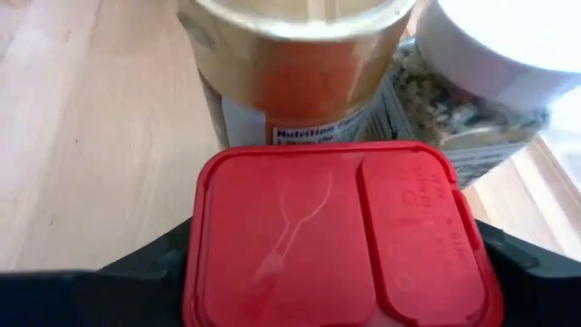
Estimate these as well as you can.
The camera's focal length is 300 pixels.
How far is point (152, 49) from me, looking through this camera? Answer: 0.209 meters
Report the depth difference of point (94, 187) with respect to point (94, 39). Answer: -0.054 meters
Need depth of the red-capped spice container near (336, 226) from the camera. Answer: 0.065 meters
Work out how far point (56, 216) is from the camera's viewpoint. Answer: 0.147 meters
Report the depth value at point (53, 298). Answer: 0.037 meters
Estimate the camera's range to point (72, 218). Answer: 0.147 meters
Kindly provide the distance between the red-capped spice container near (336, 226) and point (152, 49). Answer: 0.203 meters
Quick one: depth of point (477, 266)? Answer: 0.063 meters
